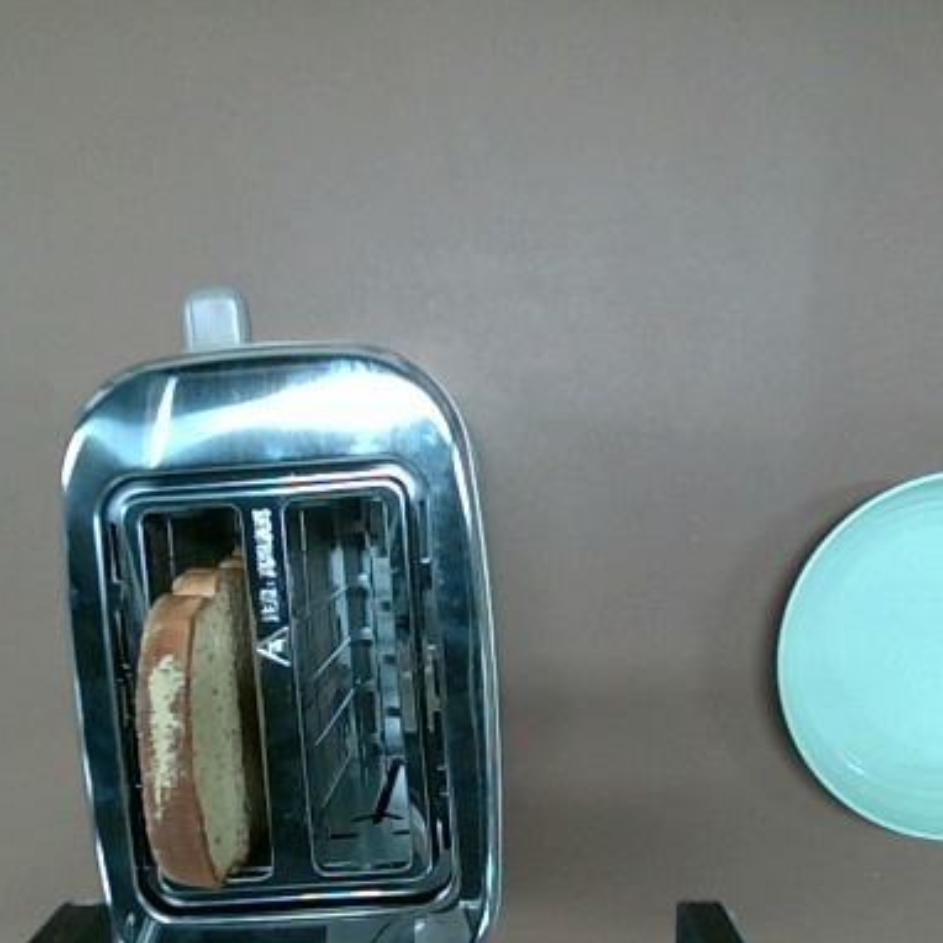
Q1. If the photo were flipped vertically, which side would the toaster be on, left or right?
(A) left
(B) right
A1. A

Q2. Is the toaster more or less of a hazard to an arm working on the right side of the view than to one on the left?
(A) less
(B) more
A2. A

